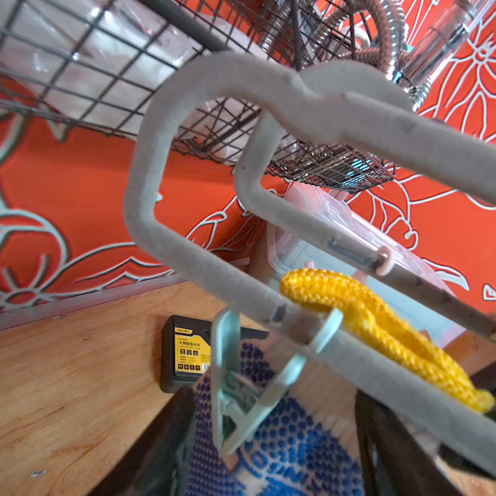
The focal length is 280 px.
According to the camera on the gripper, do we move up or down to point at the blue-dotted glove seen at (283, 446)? down
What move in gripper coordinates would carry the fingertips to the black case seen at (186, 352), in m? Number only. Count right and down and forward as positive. -0.107, +0.182, +0.185
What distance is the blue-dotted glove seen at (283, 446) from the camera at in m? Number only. 0.091
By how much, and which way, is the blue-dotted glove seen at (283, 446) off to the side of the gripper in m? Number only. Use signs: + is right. +0.003
